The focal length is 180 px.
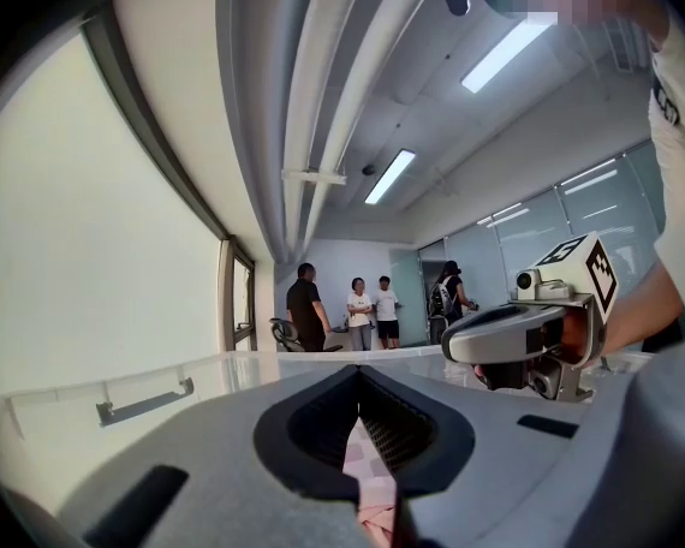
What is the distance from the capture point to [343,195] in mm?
3411

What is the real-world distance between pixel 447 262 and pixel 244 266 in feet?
8.42

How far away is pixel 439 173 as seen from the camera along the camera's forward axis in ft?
9.17

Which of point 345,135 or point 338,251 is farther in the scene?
point 338,251

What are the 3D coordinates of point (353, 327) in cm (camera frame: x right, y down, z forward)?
(17.9, 86.8, 285.5)

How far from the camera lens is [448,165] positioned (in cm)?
261.4

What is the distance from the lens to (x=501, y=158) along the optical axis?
193.1cm

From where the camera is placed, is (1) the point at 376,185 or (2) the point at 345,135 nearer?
(2) the point at 345,135

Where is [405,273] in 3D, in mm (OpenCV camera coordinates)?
(1435, -17, 3973)

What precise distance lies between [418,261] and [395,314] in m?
1.42

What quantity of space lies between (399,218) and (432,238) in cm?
103.0

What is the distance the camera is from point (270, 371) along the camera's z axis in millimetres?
343

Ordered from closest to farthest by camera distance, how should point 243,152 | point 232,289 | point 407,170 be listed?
point 243,152 < point 232,289 < point 407,170

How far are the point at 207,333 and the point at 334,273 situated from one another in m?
2.64

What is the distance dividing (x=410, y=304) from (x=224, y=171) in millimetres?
3936

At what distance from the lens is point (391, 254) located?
397.8cm

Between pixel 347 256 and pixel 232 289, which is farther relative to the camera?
pixel 347 256

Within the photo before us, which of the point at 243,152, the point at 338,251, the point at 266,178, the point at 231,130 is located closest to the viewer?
the point at 231,130

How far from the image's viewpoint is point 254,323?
2162 mm

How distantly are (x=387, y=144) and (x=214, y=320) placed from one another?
292.3cm

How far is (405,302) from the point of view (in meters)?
3.83

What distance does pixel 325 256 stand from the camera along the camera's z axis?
3.59m

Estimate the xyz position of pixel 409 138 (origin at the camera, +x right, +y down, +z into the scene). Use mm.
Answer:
(911, -1930, 2128)
